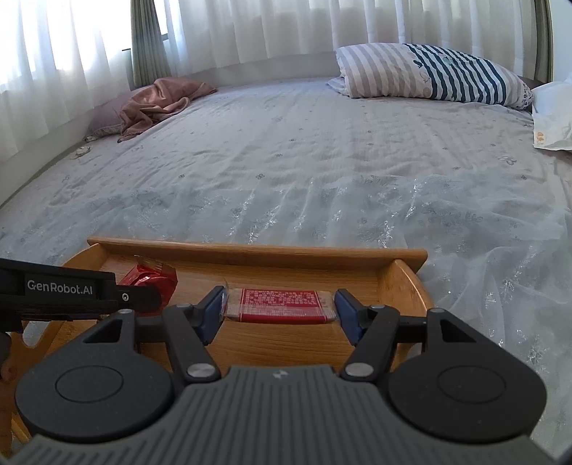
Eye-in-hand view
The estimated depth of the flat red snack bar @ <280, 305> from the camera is 0.133 meters.
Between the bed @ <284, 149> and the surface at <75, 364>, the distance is 0.473 meters.
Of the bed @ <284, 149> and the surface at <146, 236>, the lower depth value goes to the surface at <146, 236>.
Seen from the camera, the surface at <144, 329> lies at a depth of 0.080 meters.
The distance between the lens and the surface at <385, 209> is 0.284 meters.
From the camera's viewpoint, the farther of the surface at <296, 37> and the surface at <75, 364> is the surface at <296, 37>.
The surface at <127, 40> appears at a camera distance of 1.027 meters.
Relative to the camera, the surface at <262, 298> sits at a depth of 0.138 meters.
